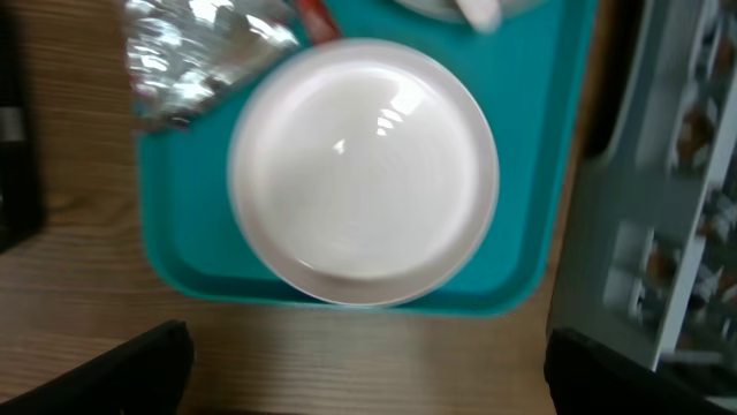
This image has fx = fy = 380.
- the teal tray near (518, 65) offset left or right of the jaws: Right by 107 millimetres.
- EE-frame delta to the silver foil wrapper: Left by 105 millimetres, up by 62 millimetres and forward by 189 millimetres.
- the teal tray depth (from camera): 267 millimetres.
